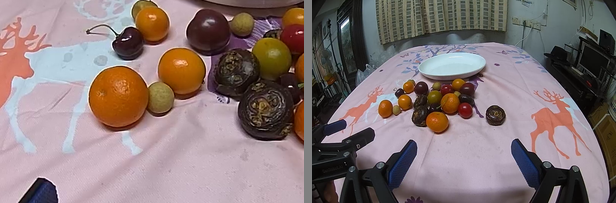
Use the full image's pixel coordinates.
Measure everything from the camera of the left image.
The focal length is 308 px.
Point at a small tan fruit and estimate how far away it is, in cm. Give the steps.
Location: (160, 97)
Opposite edges: (160, 116), (161, 81)
Size in the image = √((161 - 160)² + (116 - 81)²) = 35 px
Actual size ≈ 2.7 cm
Depth = focal length · actual size / size in the image = 308 · 2.7 / 35 = 23.8 cm
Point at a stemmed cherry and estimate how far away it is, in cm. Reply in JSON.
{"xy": [128, 42], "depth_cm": 28.2}
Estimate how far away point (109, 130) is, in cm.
23.2
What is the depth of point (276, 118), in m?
0.218
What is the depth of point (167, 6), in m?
0.351
